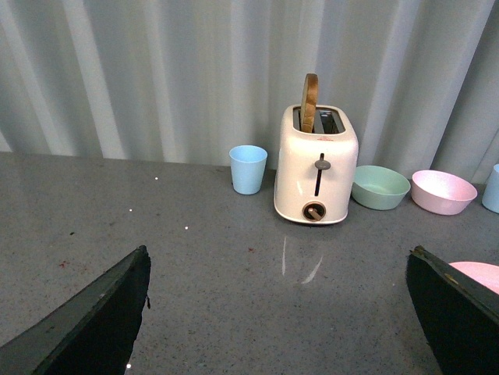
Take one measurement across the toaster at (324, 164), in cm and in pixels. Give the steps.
Physical span ≈ 12.5 cm
Opposite edges: (278, 160), (354, 168)
Apparent span = √((354 − 278)² + (168 − 160)²) = 76 px
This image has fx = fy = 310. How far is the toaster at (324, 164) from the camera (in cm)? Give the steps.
Depth = focal length × physical span / apparent span = 310 × 12.5 / 76 = 51.0 cm
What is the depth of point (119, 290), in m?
0.079
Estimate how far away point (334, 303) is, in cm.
42.4
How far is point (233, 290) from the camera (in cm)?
43.9
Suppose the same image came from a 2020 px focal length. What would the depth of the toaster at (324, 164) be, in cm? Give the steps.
Depth = focal length × physical span / apparent span = 2020 × 12.5 / 76 = 332.2 cm
